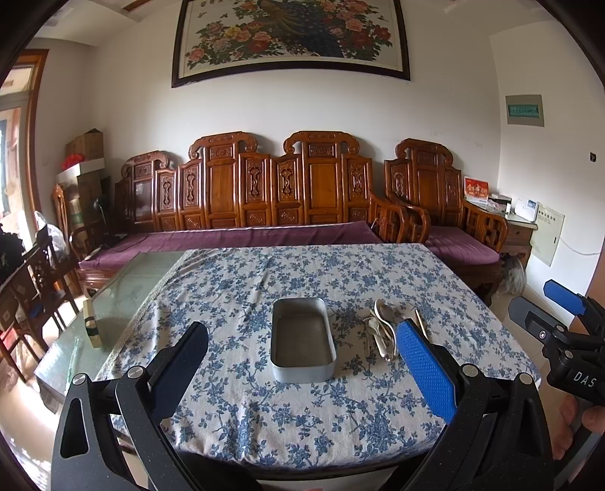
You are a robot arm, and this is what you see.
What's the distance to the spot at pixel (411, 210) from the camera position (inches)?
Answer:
Approximately 45.1 in
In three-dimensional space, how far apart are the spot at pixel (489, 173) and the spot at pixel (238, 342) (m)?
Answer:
Approximately 2.295 m
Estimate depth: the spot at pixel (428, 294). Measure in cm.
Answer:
Approximately 62.9 cm
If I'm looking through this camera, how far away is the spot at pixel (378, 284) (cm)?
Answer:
Approximately 69.4 cm
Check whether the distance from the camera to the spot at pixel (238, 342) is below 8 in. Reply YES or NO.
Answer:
NO
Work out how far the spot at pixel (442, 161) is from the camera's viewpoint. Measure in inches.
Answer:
Approximately 57.0 in
